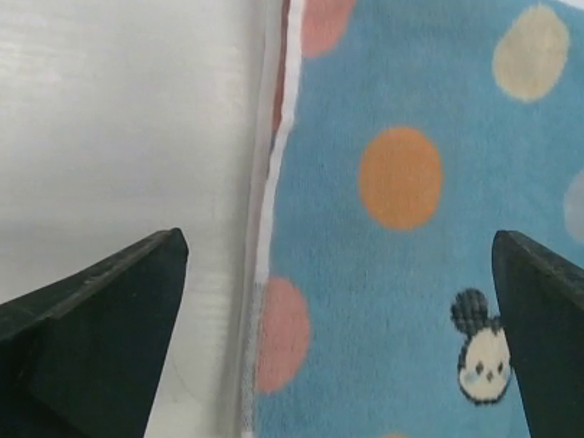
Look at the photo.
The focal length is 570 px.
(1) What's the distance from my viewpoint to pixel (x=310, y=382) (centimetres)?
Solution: 25
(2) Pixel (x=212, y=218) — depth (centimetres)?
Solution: 23
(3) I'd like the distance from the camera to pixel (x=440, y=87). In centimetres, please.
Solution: 25
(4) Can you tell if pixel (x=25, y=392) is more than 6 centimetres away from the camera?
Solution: yes
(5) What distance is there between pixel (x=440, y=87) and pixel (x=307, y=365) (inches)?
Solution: 5
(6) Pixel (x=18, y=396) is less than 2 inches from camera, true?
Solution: no
